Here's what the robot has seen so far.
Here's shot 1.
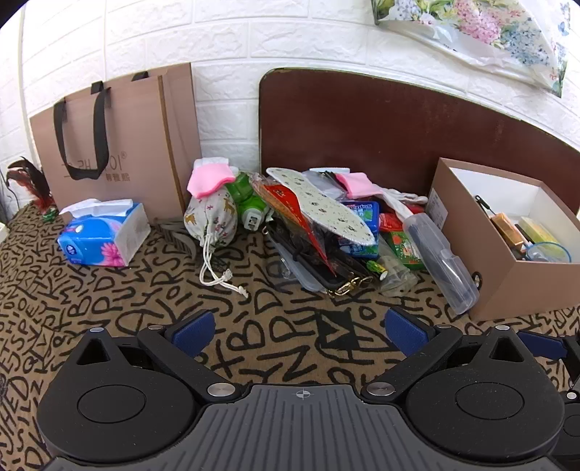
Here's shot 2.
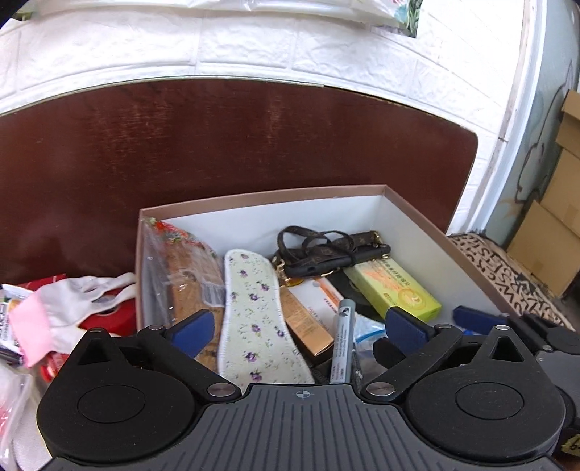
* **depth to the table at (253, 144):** 257 millimetres
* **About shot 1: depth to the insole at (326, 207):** 321 millimetres
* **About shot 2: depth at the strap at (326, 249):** 306 millimetres
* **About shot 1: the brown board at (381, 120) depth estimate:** 410 millimetres
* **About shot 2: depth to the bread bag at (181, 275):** 197 millimetres
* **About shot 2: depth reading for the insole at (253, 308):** 230 millimetres
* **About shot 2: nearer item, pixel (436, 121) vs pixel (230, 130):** pixel (230, 130)
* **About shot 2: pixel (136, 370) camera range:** 60 millimetres
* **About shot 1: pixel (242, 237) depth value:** 414 millimetres
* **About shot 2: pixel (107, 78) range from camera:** 167 millimetres
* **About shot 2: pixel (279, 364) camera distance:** 196 millimetres
